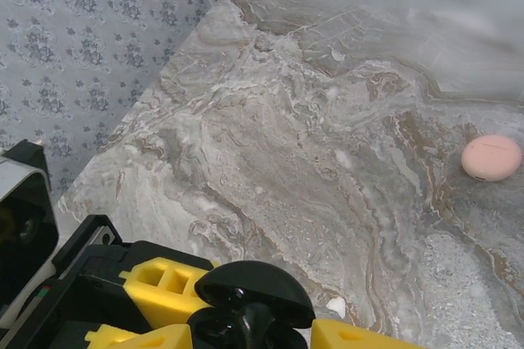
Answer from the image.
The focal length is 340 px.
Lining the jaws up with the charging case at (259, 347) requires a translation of 3 millimeters to the right and 24 millimeters down.
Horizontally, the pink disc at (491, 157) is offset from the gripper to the right.
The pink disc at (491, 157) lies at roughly 331 millimeters from the camera.
